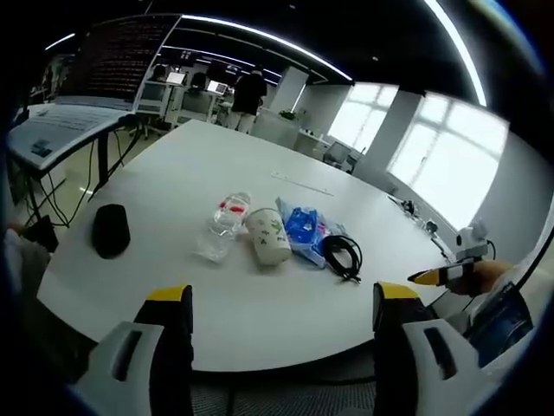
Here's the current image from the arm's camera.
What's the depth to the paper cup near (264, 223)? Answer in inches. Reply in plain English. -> From where the picture was taken, the paper cup near (264, 223) is about 11.7 in away.
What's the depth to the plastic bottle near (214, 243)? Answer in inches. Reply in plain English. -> From where the picture was taken, the plastic bottle near (214, 243) is about 10.3 in away.
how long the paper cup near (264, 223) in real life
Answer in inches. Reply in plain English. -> The real-world length of the paper cup near (264, 223) comes to approximately 3.8 in.
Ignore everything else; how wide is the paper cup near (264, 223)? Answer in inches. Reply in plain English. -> The width across the paper cup near (264, 223) works out to 2.1 in.
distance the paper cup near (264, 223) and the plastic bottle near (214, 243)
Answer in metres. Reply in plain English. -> Going straight from the paper cup near (264, 223) to the plastic bottle near (214, 243) covers 0.087 m.
